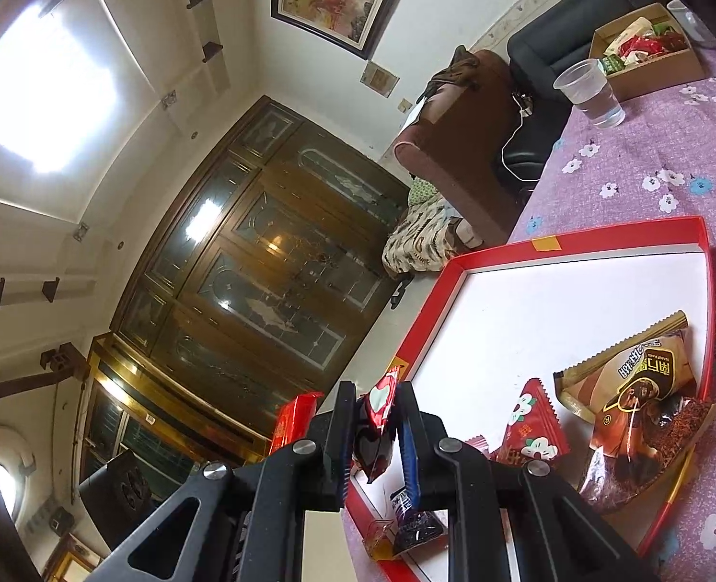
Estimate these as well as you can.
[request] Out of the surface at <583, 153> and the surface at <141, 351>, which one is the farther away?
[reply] the surface at <141, 351>
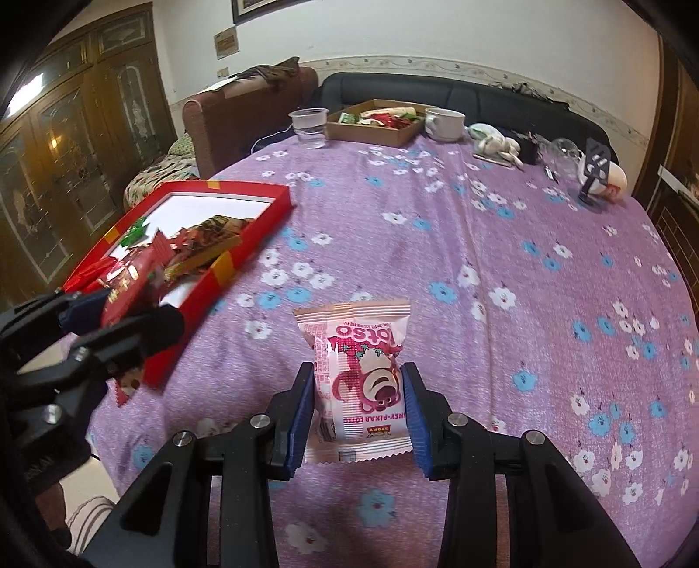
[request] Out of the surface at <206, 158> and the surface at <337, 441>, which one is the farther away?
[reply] the surface at <206, 158>
